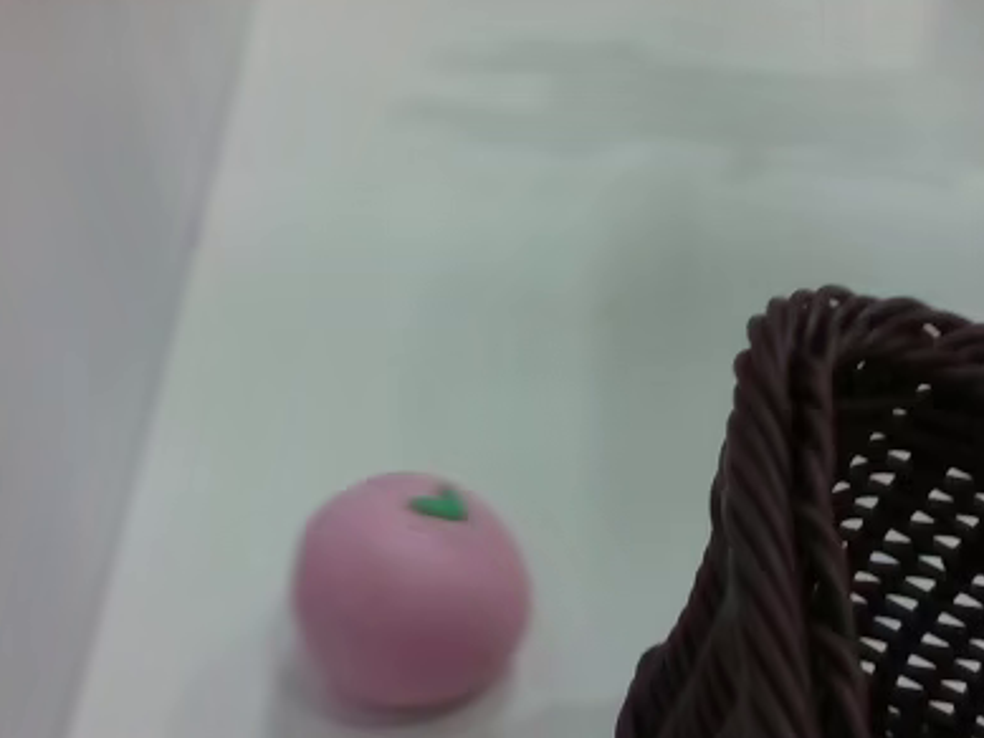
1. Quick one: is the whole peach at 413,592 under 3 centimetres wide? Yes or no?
No
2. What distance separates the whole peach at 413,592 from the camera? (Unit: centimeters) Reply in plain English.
Looks like 39.1 centimetres.
